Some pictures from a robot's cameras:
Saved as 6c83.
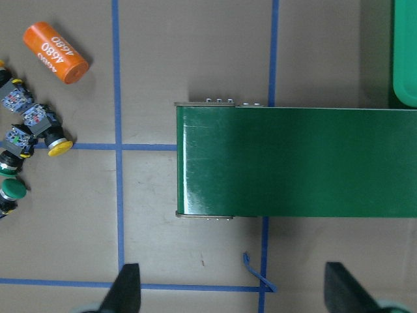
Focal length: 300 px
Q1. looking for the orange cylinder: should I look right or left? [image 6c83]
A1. left

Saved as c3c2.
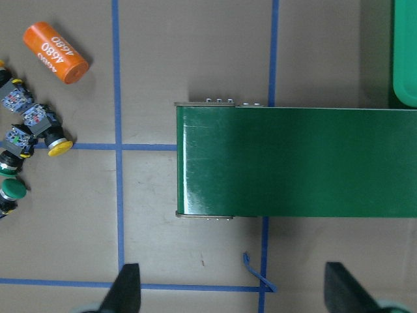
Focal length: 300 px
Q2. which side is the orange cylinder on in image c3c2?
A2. left

